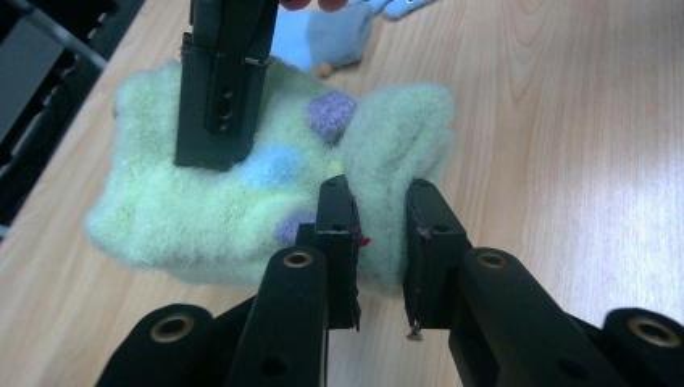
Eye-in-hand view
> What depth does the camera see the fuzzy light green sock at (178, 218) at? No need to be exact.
9 centimeters from the camera.
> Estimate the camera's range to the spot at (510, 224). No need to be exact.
20 centimeters.
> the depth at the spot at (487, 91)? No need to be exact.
The depth is 24 centimeters.
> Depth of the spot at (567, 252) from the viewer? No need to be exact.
About 18 centimeters from the camera.
